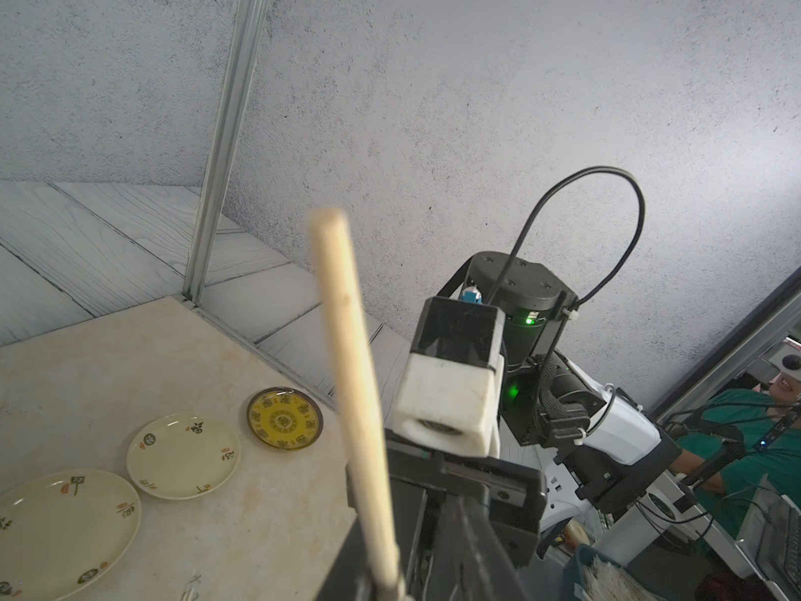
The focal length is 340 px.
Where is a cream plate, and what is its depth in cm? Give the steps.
Position in the image: (184, 452)
Edges: (182, 412), (182, 499)
Size in pixels = 499 − 412 = 87 px
True size ≈ 13.6 cm
Distance from the camera = focal length × true size / size in pixels = 340 × 13.6 / 87 = 53.1 cm
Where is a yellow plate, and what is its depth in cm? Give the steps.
Position in the image: (284, 416)
Edges: (247, 412), (322, 424)
Size in pixels = √((322 − 247)² + (424 − 412)²) = 76 px
True size ≈ 14.9 cm
Distance from the camera = focal length × true size / size in pixels = 340 × 14.9 / 76 = 66.7 cm
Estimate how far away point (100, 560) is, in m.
0.400
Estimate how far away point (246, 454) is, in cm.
59.2
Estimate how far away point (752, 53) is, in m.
0.463
